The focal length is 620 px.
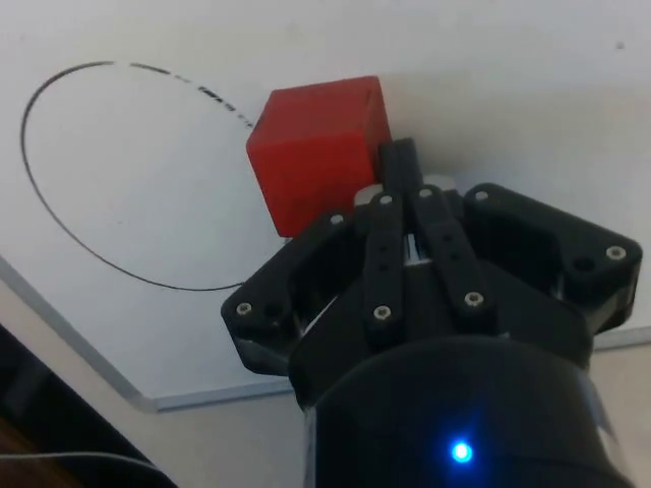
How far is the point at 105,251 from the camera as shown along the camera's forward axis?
386mm

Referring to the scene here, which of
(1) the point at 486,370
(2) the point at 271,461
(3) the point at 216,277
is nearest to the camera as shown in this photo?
(1) the point at 486,370

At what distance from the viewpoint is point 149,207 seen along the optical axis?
35.2 centimetres

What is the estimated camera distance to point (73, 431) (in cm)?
67.3

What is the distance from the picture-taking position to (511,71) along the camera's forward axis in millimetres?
258

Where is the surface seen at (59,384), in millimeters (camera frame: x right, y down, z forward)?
(-257, 125, 599)

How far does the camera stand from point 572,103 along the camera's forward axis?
0.863 ft

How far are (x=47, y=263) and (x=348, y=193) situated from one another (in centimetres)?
24.9

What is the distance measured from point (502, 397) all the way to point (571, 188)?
0.206 m

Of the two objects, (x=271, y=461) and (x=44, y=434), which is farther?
(x=44, y=434)

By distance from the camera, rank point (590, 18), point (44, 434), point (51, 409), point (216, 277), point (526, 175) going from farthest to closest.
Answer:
point (44, 434)
point (51, 409)
point (216, 277)
point (526, 175)
point (590, 18)

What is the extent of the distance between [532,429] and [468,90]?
0.191 m

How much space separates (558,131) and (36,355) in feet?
1.399

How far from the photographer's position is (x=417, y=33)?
0.255m

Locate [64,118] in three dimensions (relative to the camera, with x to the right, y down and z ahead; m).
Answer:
(-0.135, -0.070, 0.321)

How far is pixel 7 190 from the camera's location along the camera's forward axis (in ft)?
1.199

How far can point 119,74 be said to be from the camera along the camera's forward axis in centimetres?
29.8

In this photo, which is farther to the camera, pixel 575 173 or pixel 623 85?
pixel 575 173

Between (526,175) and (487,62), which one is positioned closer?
(487,62)

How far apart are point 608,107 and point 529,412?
19.4 cm

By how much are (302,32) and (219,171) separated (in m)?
0.091

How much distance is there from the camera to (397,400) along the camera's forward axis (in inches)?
4.62

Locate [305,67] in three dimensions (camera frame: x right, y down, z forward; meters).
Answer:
(-0.010, -0.083, 0.275)
